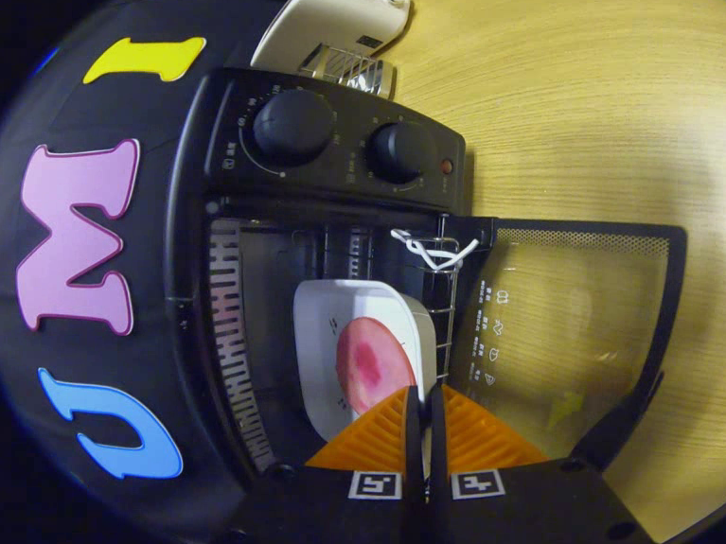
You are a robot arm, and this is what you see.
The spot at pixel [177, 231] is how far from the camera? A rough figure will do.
Estimated at 11 cm.
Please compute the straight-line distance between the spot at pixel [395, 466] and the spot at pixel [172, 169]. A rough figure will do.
Approximately 15 cm.
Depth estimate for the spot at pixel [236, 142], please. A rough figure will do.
Its depth is about 12 cm.
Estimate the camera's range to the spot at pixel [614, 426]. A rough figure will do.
12 cm, roughly.
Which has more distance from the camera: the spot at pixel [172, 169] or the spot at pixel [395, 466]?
Probably the spot at pixel [172, 169].
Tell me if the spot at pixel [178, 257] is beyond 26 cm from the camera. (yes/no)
no
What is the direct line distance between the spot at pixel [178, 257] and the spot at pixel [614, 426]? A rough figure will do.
My estimate is 26 cm.
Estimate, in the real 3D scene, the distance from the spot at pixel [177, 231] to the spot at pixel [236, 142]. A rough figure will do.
Estimated: 5 cm.
